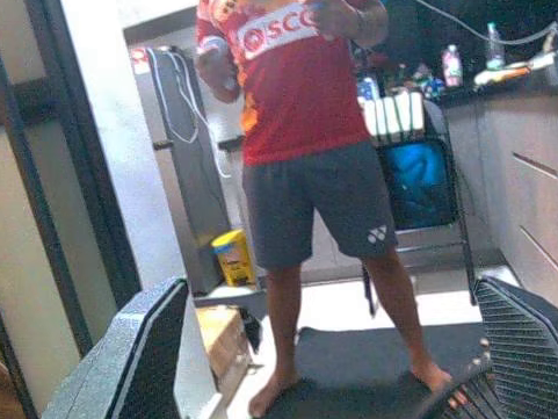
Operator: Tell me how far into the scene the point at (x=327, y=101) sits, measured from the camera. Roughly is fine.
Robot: 1183 mm.
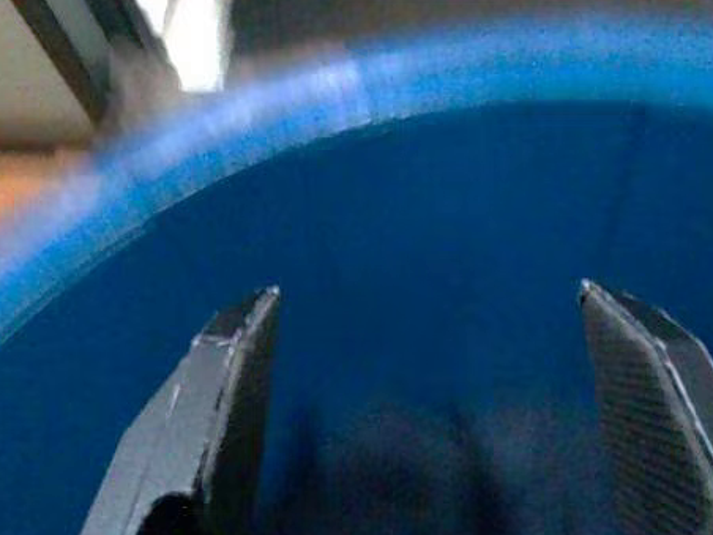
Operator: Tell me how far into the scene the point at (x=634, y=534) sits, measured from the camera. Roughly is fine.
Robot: 90 mm.
